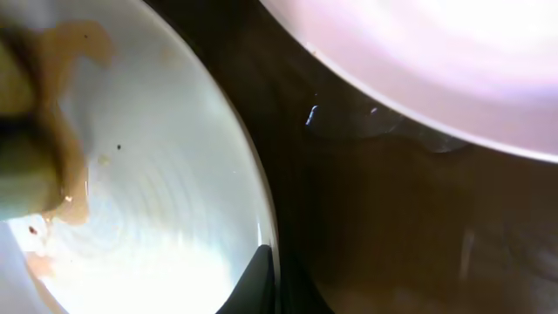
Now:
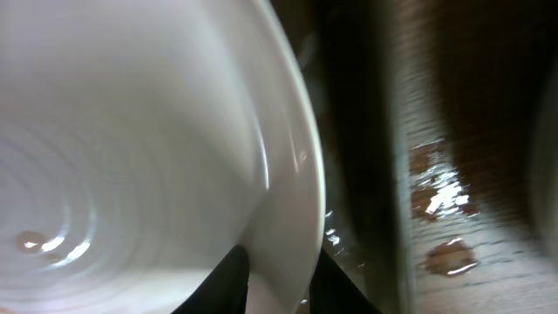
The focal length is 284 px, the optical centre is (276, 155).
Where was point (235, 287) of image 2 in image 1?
on the gripper
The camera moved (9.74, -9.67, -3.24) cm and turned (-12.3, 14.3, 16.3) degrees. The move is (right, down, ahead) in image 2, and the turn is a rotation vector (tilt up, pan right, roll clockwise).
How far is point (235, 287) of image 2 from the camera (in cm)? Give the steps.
Match in image 1: it moves with the camera, so can't triangulate
Depth by eye ~ 7.2 cm
